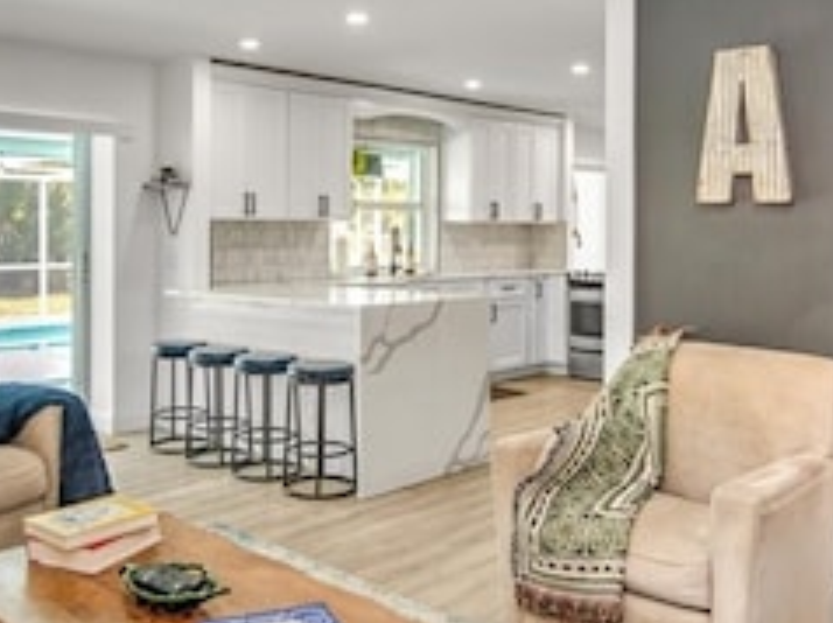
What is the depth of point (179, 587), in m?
2.24
